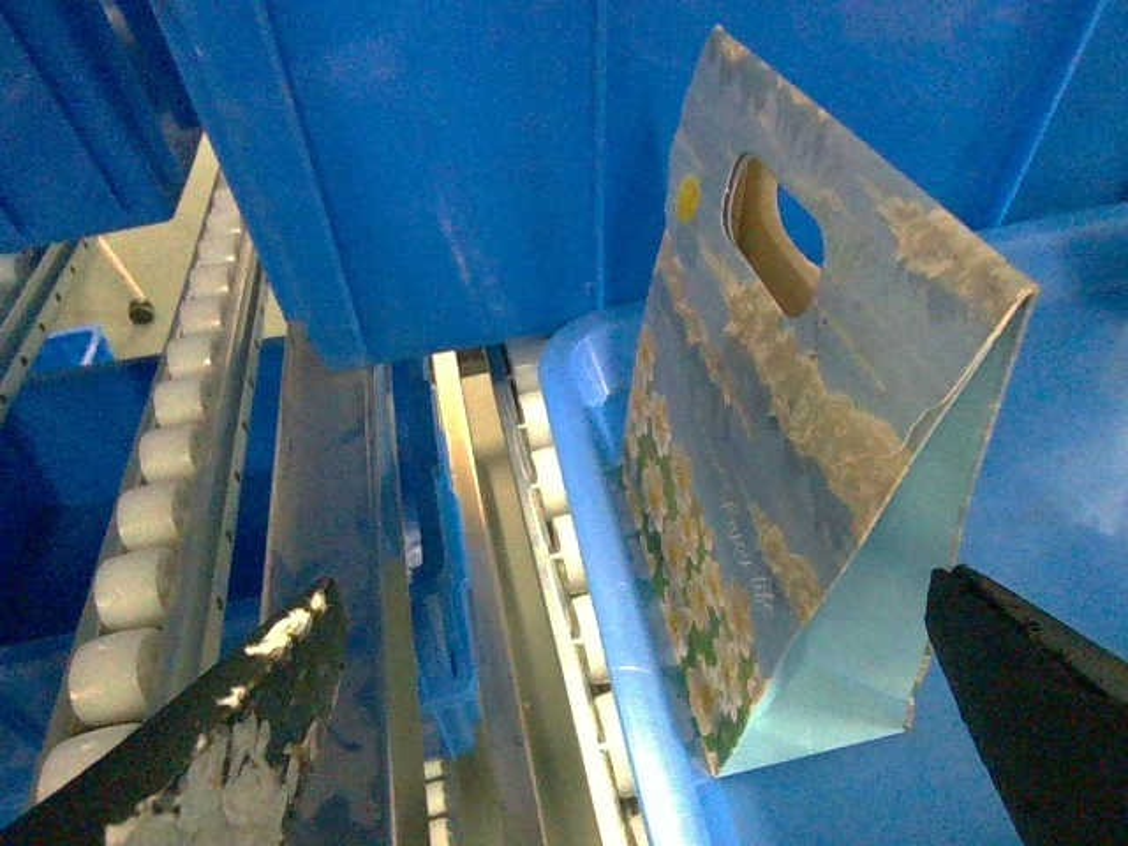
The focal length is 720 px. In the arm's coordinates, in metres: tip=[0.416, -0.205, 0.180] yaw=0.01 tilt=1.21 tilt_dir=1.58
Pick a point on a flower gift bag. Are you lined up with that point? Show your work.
Flower gift bag: pixel (813, 413)
Spot straight below the gripper: (636, 774)
Error right in the picture ≈ 0.035 m
Error up in the picture ≈ 0.043 m
Picture right, in the arm's axes = (cos(yaw), sin(yaw)) = (cos(0.01), sin(0.01)) = (1.000, 0.010)
Picture up, in the arm's axes = (-sin(yaw), cos(yaw)) = (-0.010, 1.000)
Move = error right · picture right + error up · picture up = 0.035 · (1.000, 0.010) + 0.043 · (-0.010, 1.000) = (0.035, 0.043) m
Target = tip + move = (0.416, -0.205) + (0.035, 0.043) = (0.451, -0.162) m
Length of the move = √(0.035² + 0.043²) = 0.055 m
Lined up (within 0.02 m)? 0.055 ≥ 0.02, so no
